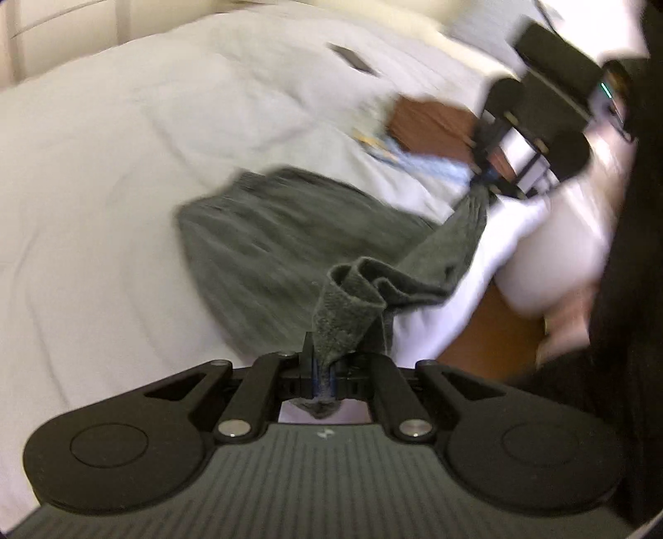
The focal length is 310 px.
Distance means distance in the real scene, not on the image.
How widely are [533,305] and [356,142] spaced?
1.009 meters

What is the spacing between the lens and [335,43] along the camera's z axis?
0.736 metres

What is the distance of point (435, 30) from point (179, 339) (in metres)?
1.490

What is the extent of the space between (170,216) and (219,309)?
0.551 feet

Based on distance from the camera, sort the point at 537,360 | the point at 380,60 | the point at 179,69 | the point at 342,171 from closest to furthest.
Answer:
the point at 342,171
the point at 179,69
the point at 380,60
the point at 537,360

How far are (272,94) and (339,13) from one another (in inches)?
34.01

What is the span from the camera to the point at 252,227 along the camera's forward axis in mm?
354

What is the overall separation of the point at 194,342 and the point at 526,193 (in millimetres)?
341

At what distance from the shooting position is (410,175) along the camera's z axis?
522 mm

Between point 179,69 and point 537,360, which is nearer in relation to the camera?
point 179,69

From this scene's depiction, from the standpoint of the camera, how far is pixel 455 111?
592 millimetres

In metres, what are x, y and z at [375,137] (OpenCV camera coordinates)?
(0.077, -0.255, 0.553)

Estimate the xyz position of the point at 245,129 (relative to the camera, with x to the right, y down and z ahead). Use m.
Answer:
(-0.170, -0.266, 0.527)

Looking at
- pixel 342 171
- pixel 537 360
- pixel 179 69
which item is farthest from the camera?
pixel 537 360

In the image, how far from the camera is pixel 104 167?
0.393 metres

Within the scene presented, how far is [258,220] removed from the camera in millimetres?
358

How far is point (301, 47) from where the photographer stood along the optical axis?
679mm

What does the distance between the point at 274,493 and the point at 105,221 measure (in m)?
0.440

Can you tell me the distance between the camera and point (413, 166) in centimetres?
53.2

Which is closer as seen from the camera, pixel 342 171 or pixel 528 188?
pixel 528 188

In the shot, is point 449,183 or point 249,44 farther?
point 249,44

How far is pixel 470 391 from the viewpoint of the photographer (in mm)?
76

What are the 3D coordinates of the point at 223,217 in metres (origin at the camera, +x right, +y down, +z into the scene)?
(-0.135, -0.062, 0.352)
